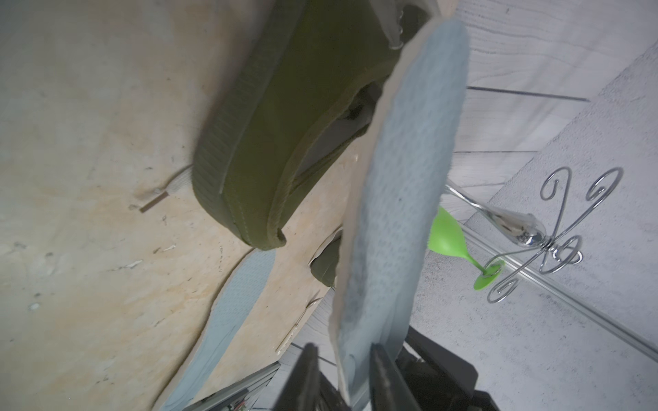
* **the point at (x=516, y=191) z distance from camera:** 830mm
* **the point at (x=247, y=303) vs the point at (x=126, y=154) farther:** the point at (x=247, y=303)
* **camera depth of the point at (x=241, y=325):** 362mm
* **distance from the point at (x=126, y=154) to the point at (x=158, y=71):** 42mm
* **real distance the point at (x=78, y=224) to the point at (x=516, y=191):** 1065mm
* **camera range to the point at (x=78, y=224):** 117mm
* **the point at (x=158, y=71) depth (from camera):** 111mm
